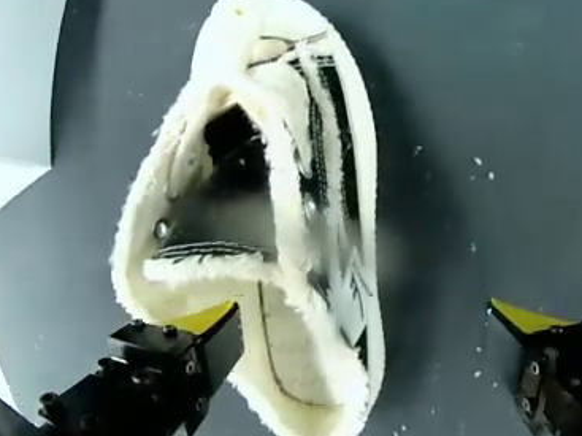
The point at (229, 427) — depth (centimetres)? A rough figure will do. 23cm
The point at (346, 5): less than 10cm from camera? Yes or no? no
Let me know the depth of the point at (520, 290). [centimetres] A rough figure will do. 16cm
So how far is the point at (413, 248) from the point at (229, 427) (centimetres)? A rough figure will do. 20cm
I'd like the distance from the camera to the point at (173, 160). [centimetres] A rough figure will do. 13cm
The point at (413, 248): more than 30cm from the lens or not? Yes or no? no
